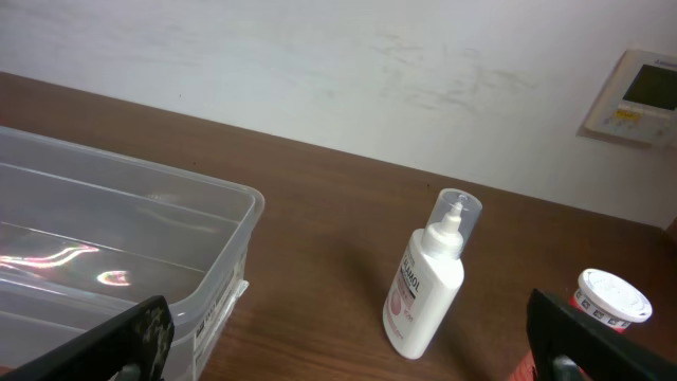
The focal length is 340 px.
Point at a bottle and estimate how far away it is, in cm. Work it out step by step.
Location: (428, 276)
Endpoints: (401, 260), (460, 285)
Size in the image = √((460 − 401)² + (285 − 260)²) = 64 px
True size ≈ 4.9 cm
Distance from the camera = focal length × true size / size in the image = 340 × 4.9 / 64 = 26.0 cm
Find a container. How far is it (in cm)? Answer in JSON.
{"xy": [125, 228], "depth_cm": 30.0}
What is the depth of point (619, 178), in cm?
57.9
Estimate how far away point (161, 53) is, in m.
0.586
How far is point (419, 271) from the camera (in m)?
0.250
